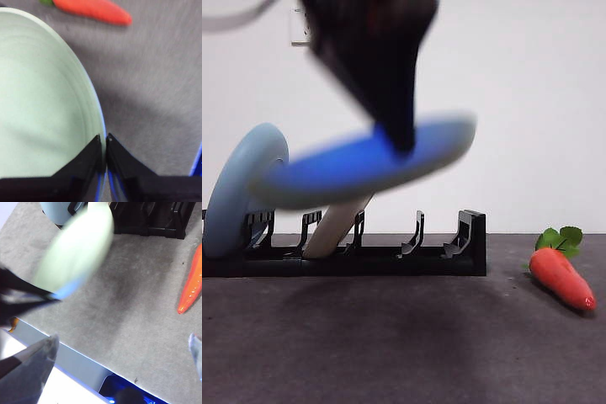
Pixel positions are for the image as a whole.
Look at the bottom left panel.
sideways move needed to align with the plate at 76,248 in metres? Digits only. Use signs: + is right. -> -0.092
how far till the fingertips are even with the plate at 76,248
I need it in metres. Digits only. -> 0.253
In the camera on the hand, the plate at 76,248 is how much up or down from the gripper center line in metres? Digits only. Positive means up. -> 0.038
